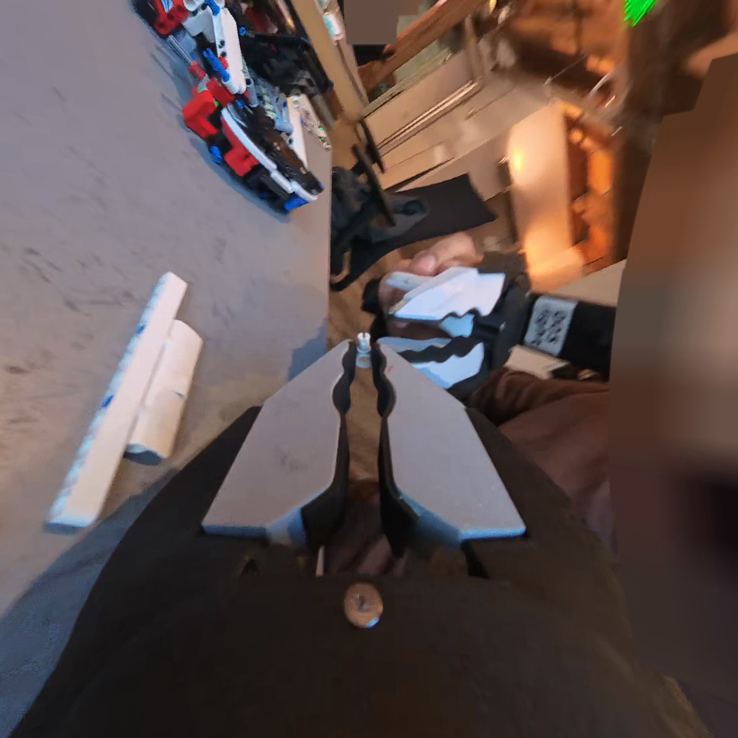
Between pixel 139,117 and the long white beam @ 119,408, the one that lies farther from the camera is pixel 139,117.
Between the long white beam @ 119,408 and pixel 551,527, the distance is 12 cm.
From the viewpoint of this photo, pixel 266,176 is 24 cm away.
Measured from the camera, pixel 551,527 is 6 cm away.
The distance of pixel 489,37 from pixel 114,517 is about 724 cm.
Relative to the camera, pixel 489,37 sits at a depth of 502 cm.
